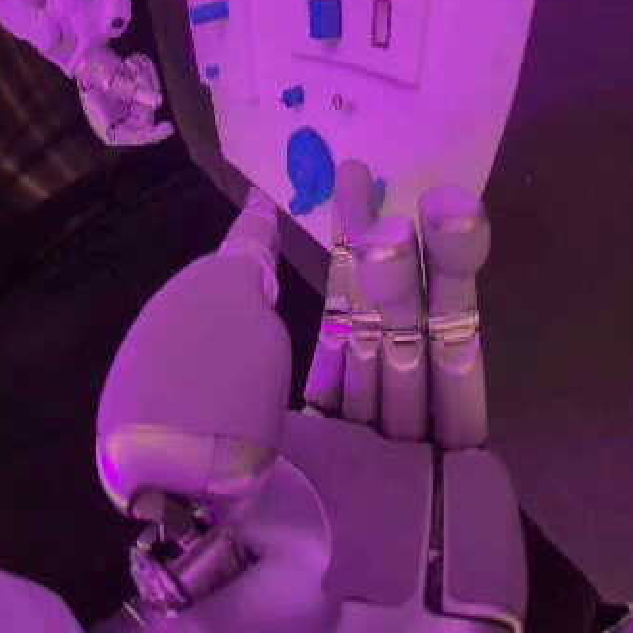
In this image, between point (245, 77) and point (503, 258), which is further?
point (245, 77)

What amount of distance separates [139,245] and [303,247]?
940 mm

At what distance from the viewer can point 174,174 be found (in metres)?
1.135

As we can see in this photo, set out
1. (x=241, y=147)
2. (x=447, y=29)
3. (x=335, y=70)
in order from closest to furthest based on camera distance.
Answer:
(x=447, y=29) → (x=335, y=70) → (x=241, y=147)

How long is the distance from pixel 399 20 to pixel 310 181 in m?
0.142

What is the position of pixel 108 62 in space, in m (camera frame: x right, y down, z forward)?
(-0.249, -0.238, 0.183)

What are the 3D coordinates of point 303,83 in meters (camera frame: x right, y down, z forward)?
(-0.009, -0.157, 0.184)

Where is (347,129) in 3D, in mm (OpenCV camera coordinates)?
(26, -115, 181)

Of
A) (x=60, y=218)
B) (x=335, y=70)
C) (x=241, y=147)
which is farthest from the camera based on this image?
(x=60, y=218)

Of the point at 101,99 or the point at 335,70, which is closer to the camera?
the point at 335,70

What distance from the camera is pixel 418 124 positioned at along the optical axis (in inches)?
5.35

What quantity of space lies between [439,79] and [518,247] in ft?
0.304

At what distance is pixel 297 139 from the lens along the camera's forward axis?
0.698 ft

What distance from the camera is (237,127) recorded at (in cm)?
30.7

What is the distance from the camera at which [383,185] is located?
185 mm

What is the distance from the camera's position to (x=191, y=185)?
110.4cm

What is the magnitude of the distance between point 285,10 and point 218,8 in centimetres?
8.6

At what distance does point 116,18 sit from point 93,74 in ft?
0.210

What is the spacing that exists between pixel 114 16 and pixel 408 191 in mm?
371

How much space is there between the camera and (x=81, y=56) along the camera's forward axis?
16.5 centimetres

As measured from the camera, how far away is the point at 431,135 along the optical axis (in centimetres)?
13.4

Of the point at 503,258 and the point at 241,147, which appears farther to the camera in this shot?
the point at 241,147

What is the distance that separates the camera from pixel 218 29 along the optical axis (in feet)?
0.659
